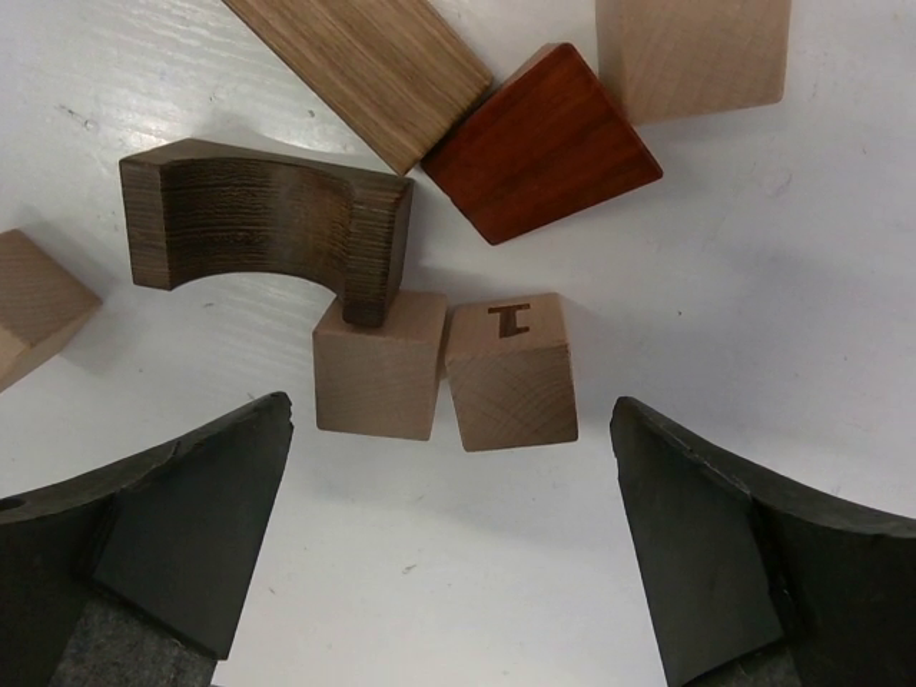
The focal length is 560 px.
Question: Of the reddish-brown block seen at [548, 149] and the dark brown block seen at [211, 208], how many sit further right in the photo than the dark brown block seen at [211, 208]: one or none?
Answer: One.

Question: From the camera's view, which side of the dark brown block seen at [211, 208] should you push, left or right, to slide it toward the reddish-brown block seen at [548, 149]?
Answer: Left.

